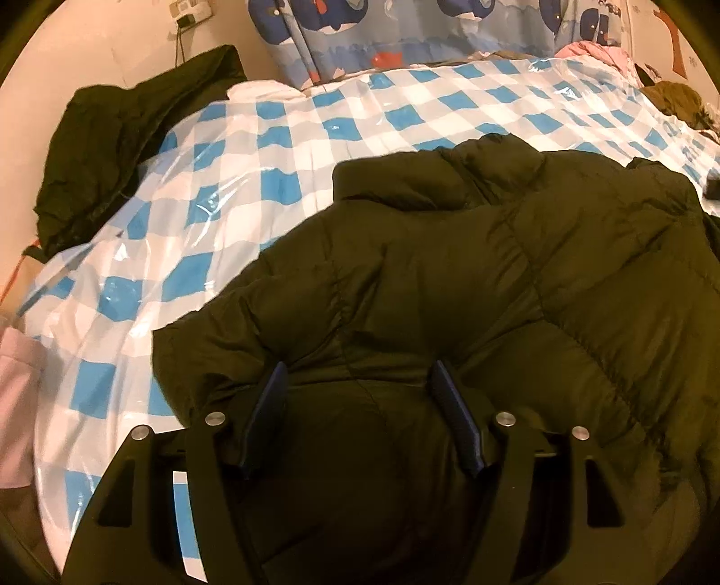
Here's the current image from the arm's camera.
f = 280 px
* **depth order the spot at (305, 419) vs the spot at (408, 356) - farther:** the spot at (408, 356)
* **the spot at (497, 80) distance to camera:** 0.382 m
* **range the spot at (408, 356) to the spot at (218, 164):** 0.358 m
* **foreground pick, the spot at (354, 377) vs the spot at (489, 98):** the spot at (354, 377)
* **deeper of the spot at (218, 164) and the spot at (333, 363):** the spot at (218, 164)
